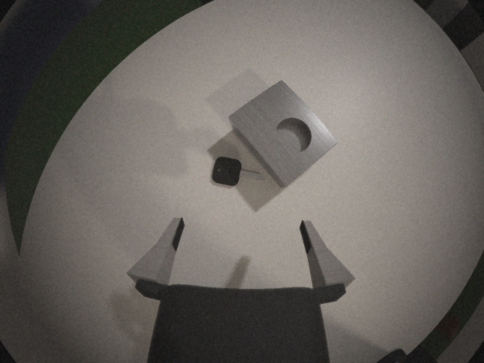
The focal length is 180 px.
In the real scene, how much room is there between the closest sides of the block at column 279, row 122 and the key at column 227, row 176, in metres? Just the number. 0.006
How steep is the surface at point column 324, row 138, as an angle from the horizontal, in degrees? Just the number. 0
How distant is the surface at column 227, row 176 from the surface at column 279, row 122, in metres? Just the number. 0.072
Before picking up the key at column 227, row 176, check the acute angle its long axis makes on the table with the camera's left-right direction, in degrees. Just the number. 12
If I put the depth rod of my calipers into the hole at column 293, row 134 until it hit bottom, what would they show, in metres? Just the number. 0.011
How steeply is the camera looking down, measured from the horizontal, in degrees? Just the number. 84
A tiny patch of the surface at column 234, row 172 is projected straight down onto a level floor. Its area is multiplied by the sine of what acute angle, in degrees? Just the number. 90
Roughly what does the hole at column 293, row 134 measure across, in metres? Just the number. 0.031
